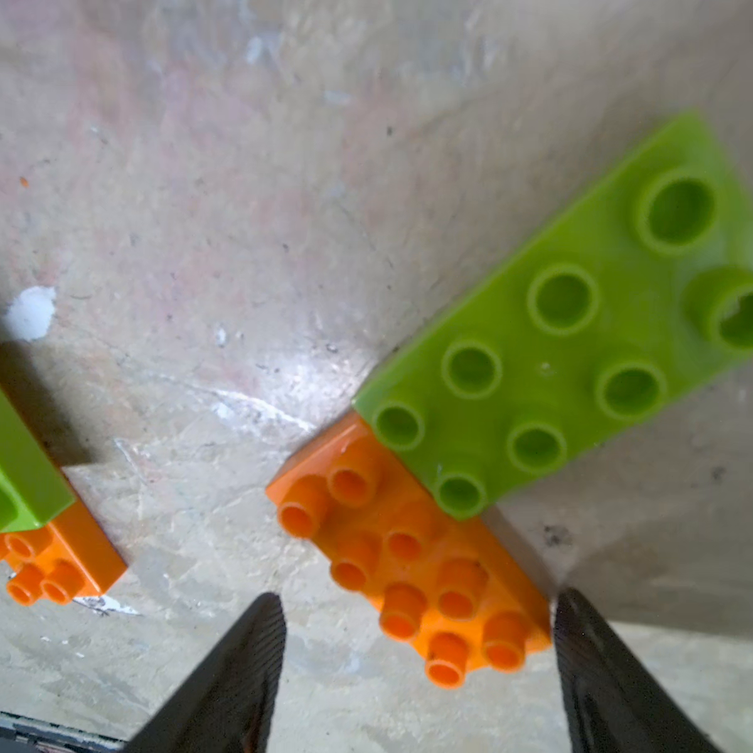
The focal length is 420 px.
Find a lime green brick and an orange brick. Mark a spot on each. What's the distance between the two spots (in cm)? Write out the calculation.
Lime green brick: pixel (654, 288), depth ≈ 5.7 cm
Orange brick: pixel (445, 584), depth ≈ 8.5 cm
Difference in the image plane ≈ 5.6 cm
Depth difference = 8.5 - 5.7 = 2.8 cm
Distance = sqrt(difference in the image plane^2 + depth difference^2) = sqrt(5.6^2 + 2.8^2) = 6.3 cm
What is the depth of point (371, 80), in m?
0.065
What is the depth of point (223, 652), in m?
0.075
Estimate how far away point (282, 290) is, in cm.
8.3
